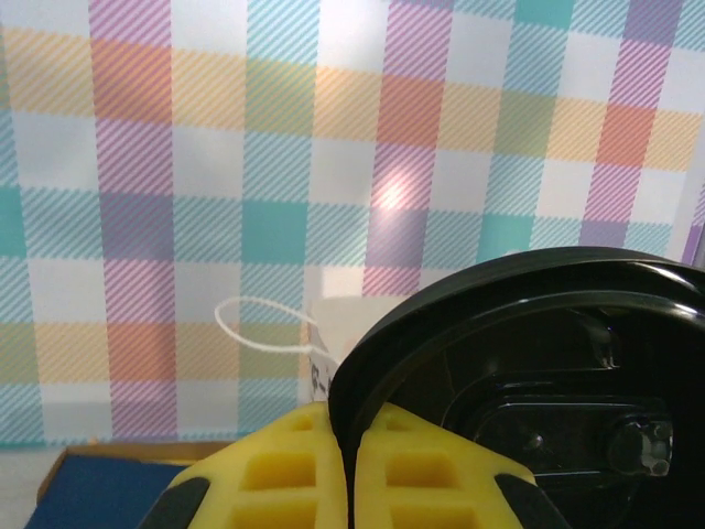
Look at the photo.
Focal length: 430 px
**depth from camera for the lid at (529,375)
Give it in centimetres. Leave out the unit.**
9.0

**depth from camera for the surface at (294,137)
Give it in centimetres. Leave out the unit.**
56.8

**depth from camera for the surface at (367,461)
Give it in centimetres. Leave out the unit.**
6.7

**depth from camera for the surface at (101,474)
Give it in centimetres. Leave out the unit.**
47.5

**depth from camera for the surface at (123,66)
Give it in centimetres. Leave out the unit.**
50.9

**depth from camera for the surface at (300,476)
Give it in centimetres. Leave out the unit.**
7.1

